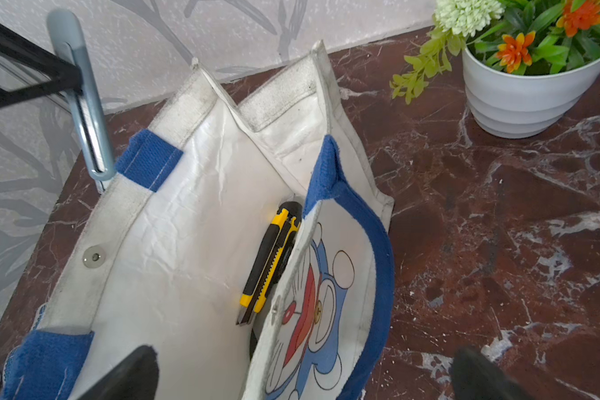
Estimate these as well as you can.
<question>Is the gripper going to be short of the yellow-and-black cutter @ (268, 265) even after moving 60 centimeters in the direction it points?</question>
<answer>no</answer>
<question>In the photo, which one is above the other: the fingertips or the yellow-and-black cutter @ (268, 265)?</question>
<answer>the yellow-and-black cutter @ (268, 265)</answer>
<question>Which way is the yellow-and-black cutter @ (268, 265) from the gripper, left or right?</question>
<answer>left</answer>
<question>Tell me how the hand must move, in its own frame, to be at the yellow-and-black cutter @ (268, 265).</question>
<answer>4.3 centimeters to the left, then 15.9 centimeters down, then 23.2 centimeters forward</answer>
